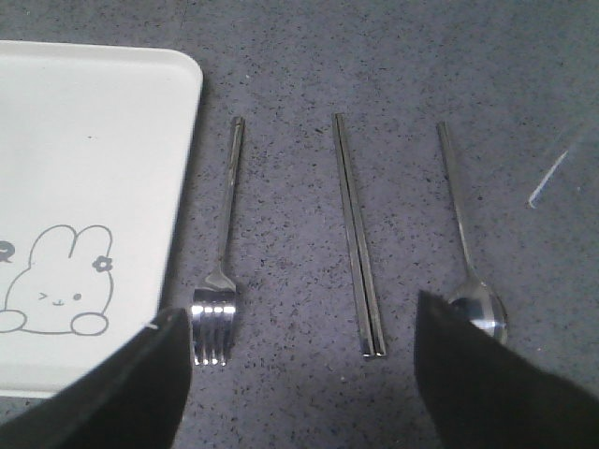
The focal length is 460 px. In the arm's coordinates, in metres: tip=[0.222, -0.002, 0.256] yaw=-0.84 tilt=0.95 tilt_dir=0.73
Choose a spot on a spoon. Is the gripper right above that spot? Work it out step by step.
Spoon: pixel (473, 299)
Where the gripper would land: (309, 434)
Gap right in the image ≈ 0.101 m
Gap up in the image ≈ 0.073 m
Image right, in the arm's axes = (cos(yaw), sin(yaw)) = (cos(-0.84), sin(-0.84)) = (0.667, -0.745)
Image up, in the arm's axes = (-sin(yaw), cos(yaw)) = (0.745, 0.667)
Move = gap right × image right + gap up × image up = 0.101 × (0.667, -0.745) + 0.073 × (0.745, 0.667) = (0.122, -0.027) m
Target = tip + move = (0.222, -0.002) + (0.122, -0.027) = (0.344, -0.029) m
Distance to move = √(0.122² + (-0.027)²) = 0.125 m
Lined up (within 0.02 m)? 0.125 ≥ 0.02, so no
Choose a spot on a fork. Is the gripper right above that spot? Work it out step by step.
Fork: pixel (215, 296)
Where the gripper would land: (309, 434)
Gap right in the image ≈ -0.054 m
Gap up in the image ≈ 0.074 m
Image right, in the arm's axes = (cos(yaw), sin(yaw)) = (cos(-0.84), sin(-0.84)) = (0.667, -0.745)
Image up, in the arm's axes = (-sin(yaw), cos(yaw)) = (0.745, 0.667)
Move = gap right × image right + gap up × image up = -0.054 × (0.667, -0.745) + 0.074 × (0.745, 0.667) = (0.019, 0.090) m
Target = tip + move = (0.222, -0.002) + (0.019, 0.090) = (0.241, 0.088) m
Distance to move = √(0.019² + 0.090²) = 0.092 m
Lined up (within 0.02 m)? 0.092 ≥ 0.02, so no
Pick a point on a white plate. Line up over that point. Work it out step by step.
White plate: pixel (96, 119)
Where the gripper would land: (309, 434)
Gap right in the image ≈ -0.154 m
Gap up in the image ≈ 0.216 m
Image right, in the arm's axes = (cos(yaw), sin(yaw)) = (cos(-0.84), sin(-0.84)) = (0.667, -0.745)
Image up, in the arm's axes = (-sin(yaw), cos(yaw)) = (0.745, 0.667)
Move = gap right × image right + gap up × image up = -0.154 × (0.667, -0.745) + 0.216 × (0.745, 0.667) = (0.058, 0.259) m
Target = tip + move = (0.222, -0.002) + (0.058, 0.259) = (0.280, 0.257) m
Distance to move = √(0.058² + 0.259²) = 0.265 m
Already lined up (within 0.02 m)? 0.265 ≥ 0.02, so no
